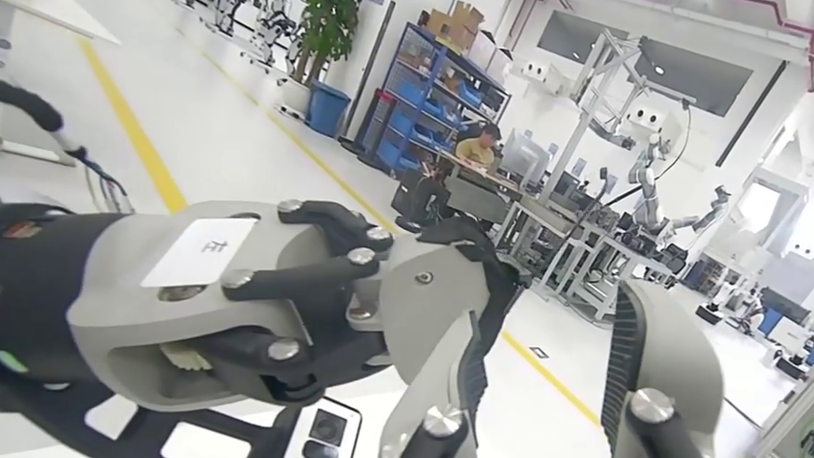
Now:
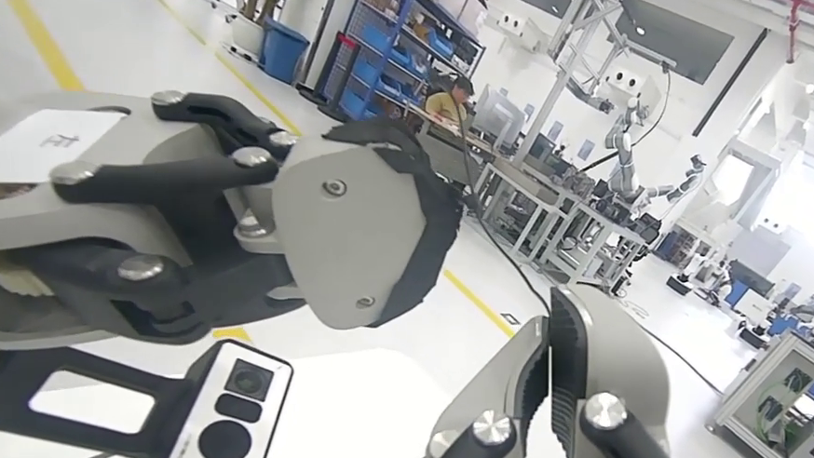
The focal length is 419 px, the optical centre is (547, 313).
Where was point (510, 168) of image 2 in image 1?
[536, 206]
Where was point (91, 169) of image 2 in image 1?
[249, 275]
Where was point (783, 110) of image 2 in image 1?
[808, 137]
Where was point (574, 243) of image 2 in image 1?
[600, 275]
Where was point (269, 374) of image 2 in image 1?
[343, 422]
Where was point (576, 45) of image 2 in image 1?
[598, 88]
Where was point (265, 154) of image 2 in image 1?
[371, 254]
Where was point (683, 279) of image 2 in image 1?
[712, 308]
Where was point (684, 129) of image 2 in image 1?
[707, 161]
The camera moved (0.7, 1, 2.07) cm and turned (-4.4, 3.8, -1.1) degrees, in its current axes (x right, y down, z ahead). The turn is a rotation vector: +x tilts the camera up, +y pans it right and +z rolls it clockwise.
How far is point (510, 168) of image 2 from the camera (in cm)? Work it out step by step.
Match in image 1: (536, 206)
Lens distortion: small
Without the rotation = (536, 206) rotated by (4.4, -3.8, 1.1) degrees = (510, 170)
Disparity in y = 170 − 168 = 2 px, too small to triangulate
Estimated depth ≈ 399.9 cm
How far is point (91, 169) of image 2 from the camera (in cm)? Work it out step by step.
Match in image 1: (249, 275)
Lens distortion: small
Without the rotation = (249, 275) rotated by (4.4, -3.8, 1.1) degrees = (203, 233)
Disparity in x = 203 − 91 = 112 px
Pixels from centre = 203 − 547 = -344 px
Depth = (focal length × move right − pixels from centre × move ahead) ÷ disparity = (419 × 0.7 − (-344) × 2.07) ÷ 112 = (293.3 − (-712.08)) ÷ 112 = 1005.38 ÷ 112 = 9.0 cm
